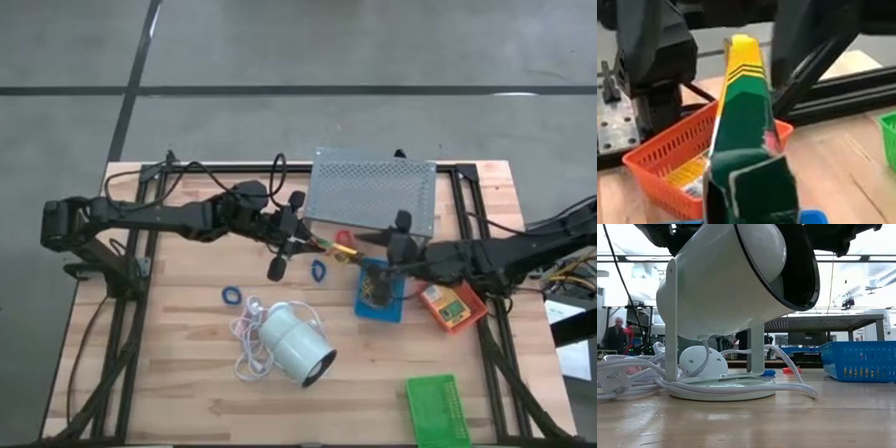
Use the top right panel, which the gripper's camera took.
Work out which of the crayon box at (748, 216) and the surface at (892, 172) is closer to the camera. That's the crayon box at (748, 216).
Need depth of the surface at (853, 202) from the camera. Roughly 47.1 centimetres from the viewpoint.
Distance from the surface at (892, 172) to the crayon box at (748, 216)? I'd say 48.2 centimetres.
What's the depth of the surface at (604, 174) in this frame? It's roughly 52.6 centimetres from the lens.
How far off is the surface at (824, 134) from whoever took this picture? It's about 58.1 centimetres away.
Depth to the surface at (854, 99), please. Its depth is about 61.7 centimetres.
